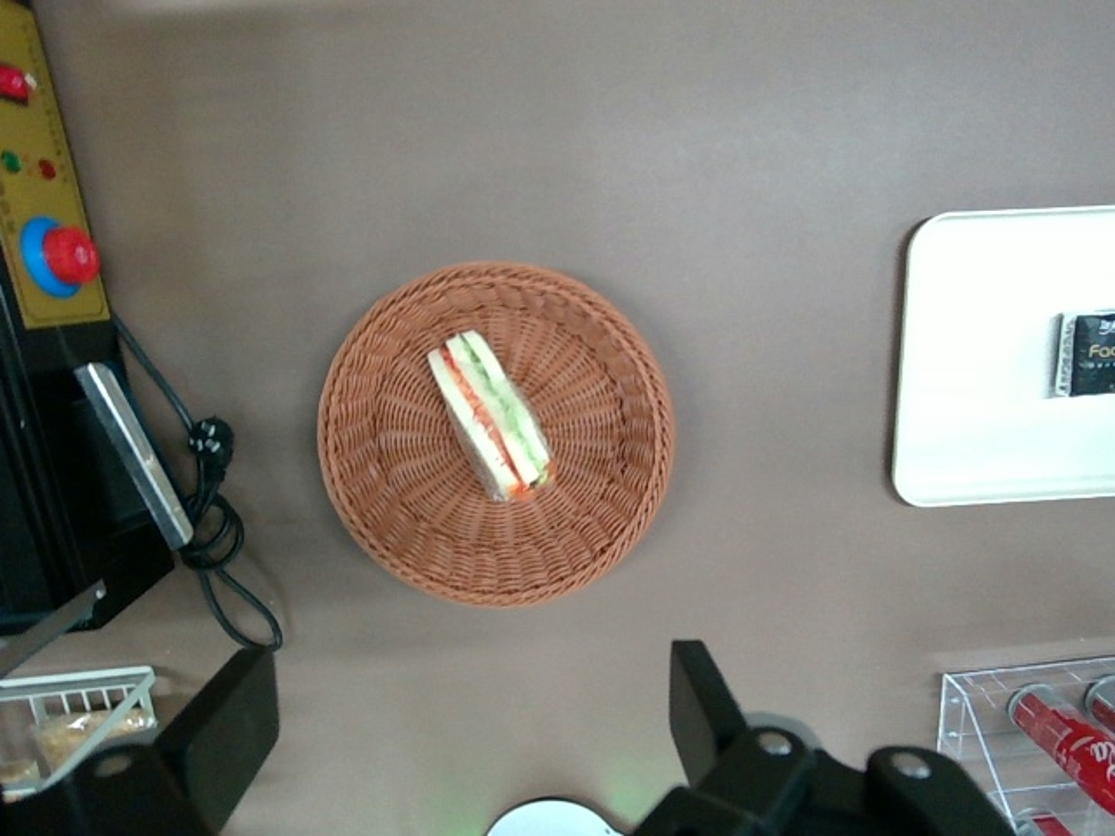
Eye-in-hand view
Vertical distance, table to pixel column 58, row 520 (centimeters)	13.5
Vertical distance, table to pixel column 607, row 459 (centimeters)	2.0
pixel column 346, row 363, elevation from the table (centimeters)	5.8
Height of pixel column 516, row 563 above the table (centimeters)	2.7
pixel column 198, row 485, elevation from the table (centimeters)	2.7
